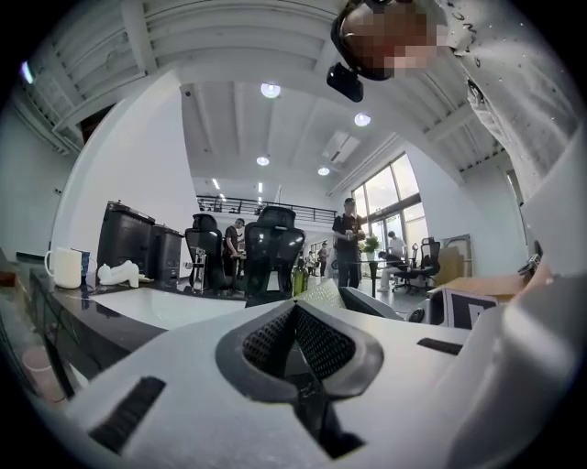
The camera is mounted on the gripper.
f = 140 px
**Estimate the distance between the camera and point (167, 246). [meters]**
1.45 meters

**Can you estimate how far point (293, 134) is from point (348, 139) in meters?**
1.96 meters

**Depth estimate for point (320, 182), please. [meters]**
6.34 meters

**From this vantage point, how far off is point (293, 134) in meters?**
4.18 meters

